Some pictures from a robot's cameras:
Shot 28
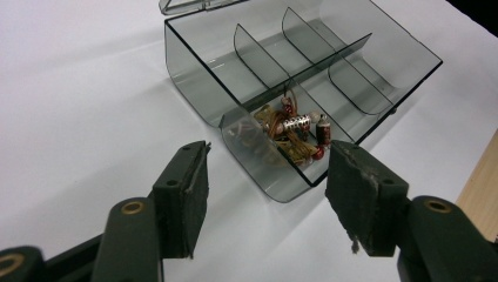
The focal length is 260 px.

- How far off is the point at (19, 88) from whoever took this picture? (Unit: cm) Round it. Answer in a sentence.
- From where the picture was taken, the point at (19, 88) is about 15 cm away.
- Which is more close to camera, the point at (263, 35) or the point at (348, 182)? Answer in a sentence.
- For the point at (263, 35) versus the point at (348, 182), closer to the camera is the point at (348, 182).
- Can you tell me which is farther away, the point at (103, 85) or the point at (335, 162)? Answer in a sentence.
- Between the point at (103, 85) and the point at (335, 162), the more distant from the lens is the point at (103, 85).
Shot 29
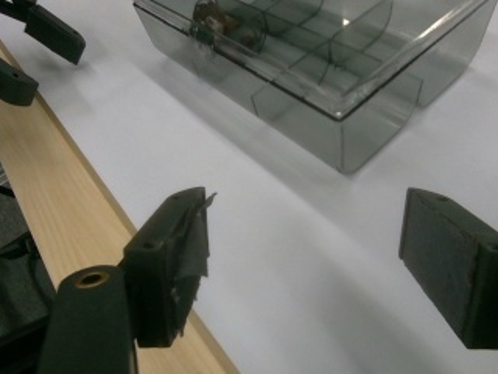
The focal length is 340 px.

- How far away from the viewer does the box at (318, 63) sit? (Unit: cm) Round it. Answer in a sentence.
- The picture puts the box at (318, 63) at a depth of 21 cm.
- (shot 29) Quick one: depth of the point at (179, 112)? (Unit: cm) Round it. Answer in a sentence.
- Measured from the camera, the point at (179, 112) is 23 cm away.
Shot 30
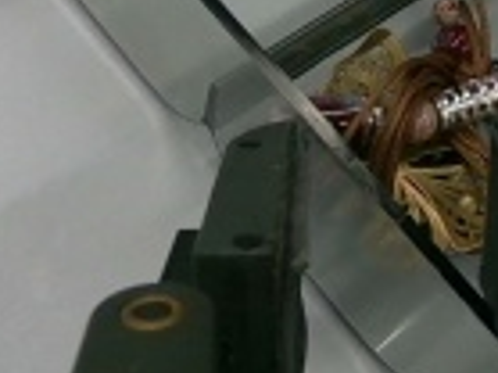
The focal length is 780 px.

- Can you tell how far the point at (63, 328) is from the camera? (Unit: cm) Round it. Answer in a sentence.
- The point at (63, 328) is at a depth of 13 cm.
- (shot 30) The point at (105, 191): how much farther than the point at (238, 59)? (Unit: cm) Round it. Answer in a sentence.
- Relative to the point at (238, 59), the point at (105, 191) is further back by 3 cm.
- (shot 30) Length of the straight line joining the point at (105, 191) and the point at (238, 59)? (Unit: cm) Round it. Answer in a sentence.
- The straight-line distance between the point at (105, 191) and the point at (238, 59) is 5 cm.
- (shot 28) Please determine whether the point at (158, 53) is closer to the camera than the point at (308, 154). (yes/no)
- no
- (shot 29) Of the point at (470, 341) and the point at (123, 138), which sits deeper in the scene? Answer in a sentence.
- Depth comparison of the point at (470, 341) and the point at (123, 138): the farther is the point at (123, 138).
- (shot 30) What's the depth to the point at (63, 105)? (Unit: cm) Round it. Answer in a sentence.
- As far as I can tell, the point at (63, 105) is 15 cm from the camera.
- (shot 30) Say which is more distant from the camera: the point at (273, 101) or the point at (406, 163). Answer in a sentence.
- Comparing the point at (273, 101) with the point at (406, 163), the object at greater depth is the point at (406, 163).
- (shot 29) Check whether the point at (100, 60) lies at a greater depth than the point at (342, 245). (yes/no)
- yes
